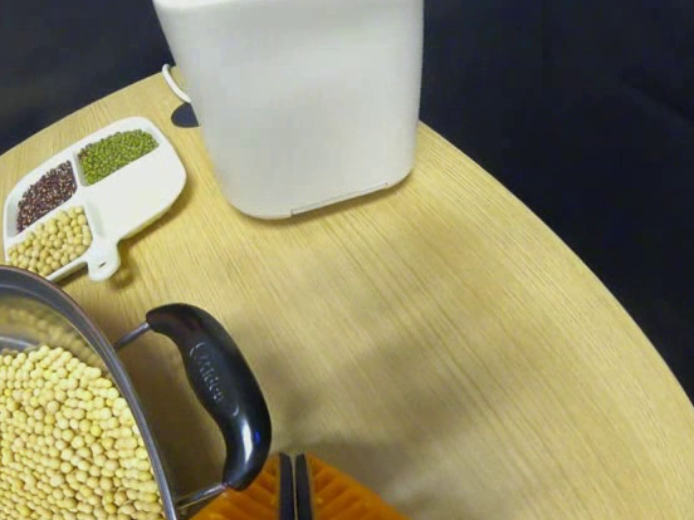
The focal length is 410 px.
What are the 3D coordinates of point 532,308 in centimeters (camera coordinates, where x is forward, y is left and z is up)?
(17.9, -8.7, -2.2)

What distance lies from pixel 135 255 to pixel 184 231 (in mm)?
30

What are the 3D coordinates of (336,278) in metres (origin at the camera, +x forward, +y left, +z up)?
(0.189, 0.005, -0.009)

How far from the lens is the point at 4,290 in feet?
0.490

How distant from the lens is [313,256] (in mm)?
196

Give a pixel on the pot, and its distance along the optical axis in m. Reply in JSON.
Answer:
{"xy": [4, 442], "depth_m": 0.136}

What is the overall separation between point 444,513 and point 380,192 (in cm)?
17.5

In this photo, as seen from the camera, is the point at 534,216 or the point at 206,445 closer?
the point at 206,445

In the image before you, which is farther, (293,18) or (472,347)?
(472,347)

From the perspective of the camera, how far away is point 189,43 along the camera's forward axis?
0.122m

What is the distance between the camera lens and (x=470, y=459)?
0.141m

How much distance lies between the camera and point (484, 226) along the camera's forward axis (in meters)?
0.207

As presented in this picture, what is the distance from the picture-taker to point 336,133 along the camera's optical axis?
172 millimetres

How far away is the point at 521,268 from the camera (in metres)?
0.192

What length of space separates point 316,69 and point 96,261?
0.145 m

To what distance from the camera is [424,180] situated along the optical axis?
22.6 cm

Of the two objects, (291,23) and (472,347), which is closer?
(291,23)

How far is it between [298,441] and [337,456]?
0.017 metres
